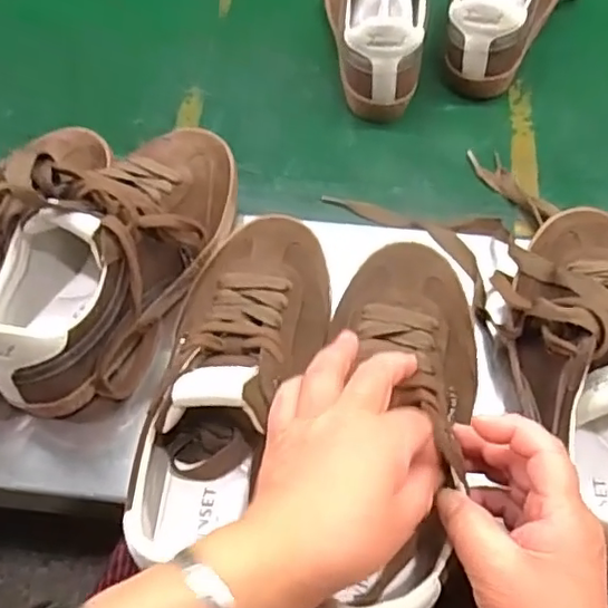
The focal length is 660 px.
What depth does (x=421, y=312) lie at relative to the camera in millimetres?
404

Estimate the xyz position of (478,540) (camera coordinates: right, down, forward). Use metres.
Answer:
(0.080, 0.109, 0.295)

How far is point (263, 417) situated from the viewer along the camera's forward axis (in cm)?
33.8

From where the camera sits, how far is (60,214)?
40.8 centimetres

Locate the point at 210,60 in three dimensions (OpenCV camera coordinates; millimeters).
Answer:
(-94, -247, 685)

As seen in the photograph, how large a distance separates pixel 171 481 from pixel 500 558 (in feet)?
0.656

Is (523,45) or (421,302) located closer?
(421,302)

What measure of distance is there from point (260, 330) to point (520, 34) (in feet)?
1.349

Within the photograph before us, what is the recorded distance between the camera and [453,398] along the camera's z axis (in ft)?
1.241

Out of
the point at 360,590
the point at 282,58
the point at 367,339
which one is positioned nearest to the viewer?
the point at 360,590

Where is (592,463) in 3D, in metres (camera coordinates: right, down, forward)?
(0.174, 0.096, 0.384)

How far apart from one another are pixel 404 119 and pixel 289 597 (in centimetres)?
49.1

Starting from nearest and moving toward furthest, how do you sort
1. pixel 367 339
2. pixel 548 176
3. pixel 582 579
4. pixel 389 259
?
pixel 582 579, pixel 367 339, pixel 389 259, pixel 548 176

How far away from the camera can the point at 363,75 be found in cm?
59.0

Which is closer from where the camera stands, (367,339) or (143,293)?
(367,339)

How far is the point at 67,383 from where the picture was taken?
417 millimetres

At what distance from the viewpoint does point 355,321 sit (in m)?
0.403

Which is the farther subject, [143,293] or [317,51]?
[317,51]

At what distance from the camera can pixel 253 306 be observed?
406 mm

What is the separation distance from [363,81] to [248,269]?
256 mm

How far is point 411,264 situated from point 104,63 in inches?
16.97

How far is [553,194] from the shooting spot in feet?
1.852

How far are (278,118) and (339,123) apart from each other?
5.9 cm
